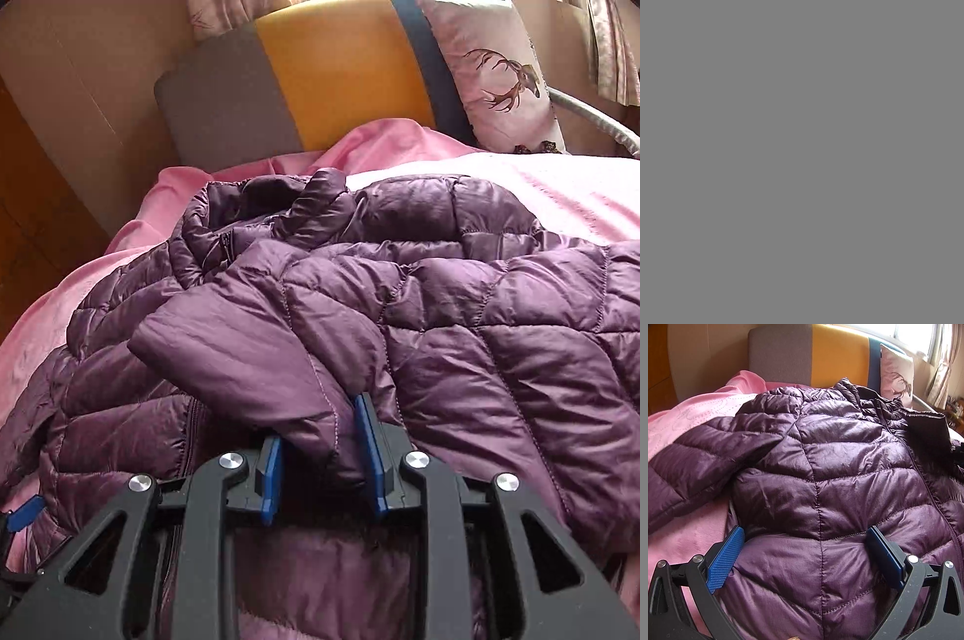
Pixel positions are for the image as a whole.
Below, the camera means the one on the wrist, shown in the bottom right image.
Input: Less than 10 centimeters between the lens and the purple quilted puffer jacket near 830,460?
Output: nope
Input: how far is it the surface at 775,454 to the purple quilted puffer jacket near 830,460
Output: Just about 4.9 centimeters.
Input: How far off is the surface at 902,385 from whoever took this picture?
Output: 66.6 centimeters, roughly.
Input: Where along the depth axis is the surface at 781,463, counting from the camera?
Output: Maybe 12.9 centimeters.
